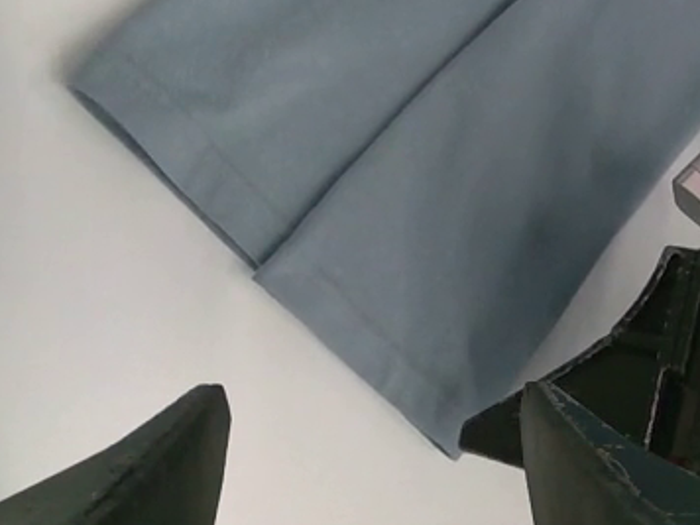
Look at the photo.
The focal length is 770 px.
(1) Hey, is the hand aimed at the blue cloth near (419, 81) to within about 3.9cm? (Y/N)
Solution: N
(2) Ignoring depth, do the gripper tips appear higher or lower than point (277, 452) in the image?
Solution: higher
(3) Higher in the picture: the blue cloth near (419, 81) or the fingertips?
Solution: the blue cloth near (419, 81)
